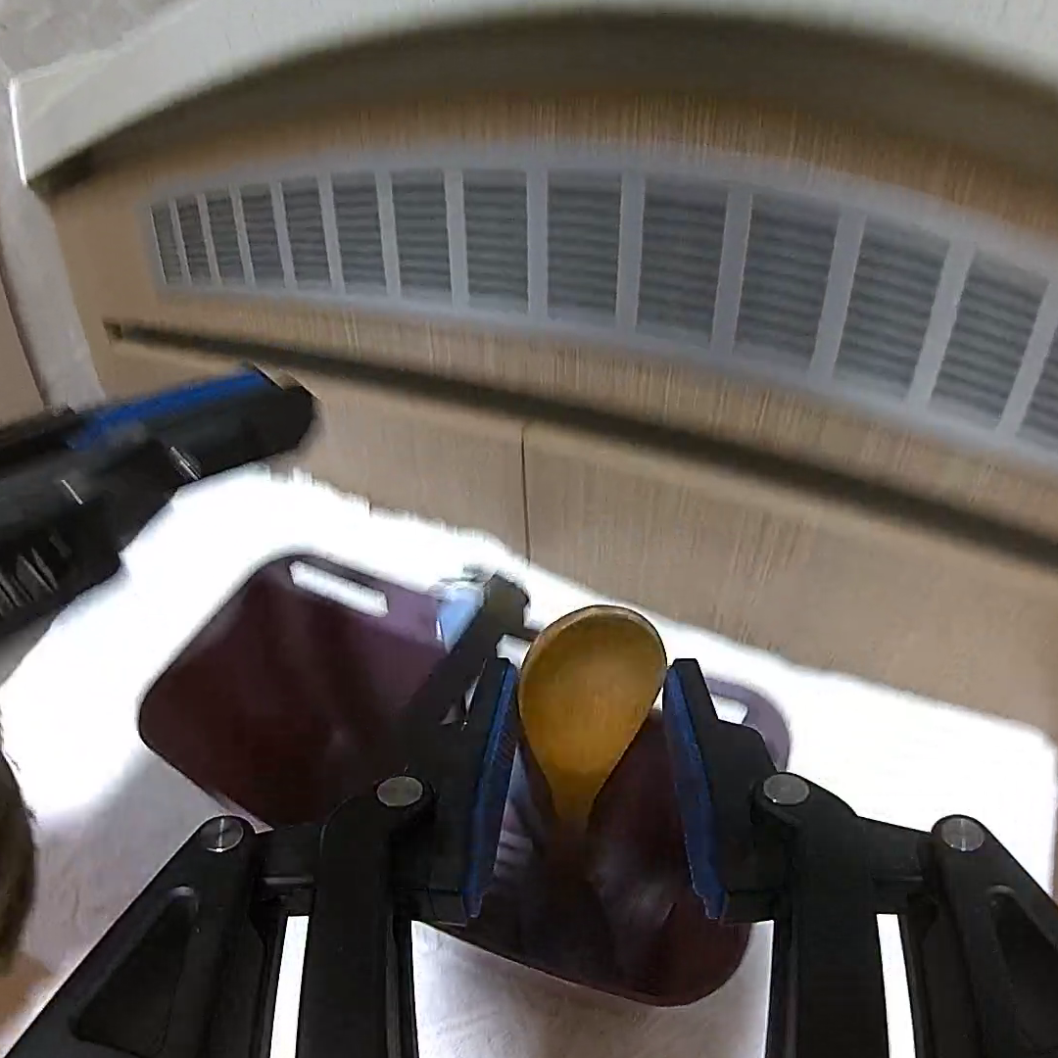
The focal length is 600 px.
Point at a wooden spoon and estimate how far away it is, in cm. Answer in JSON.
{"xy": [589, 697], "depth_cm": 12.3}
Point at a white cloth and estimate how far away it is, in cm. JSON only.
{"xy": [888, 736], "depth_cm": 25.3}
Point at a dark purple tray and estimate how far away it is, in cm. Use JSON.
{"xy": [280, 697], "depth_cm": 20.3}
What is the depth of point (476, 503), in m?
0.32
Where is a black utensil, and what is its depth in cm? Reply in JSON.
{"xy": [476, 628], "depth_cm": 15.5}
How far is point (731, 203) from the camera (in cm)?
17.8
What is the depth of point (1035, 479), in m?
0.18
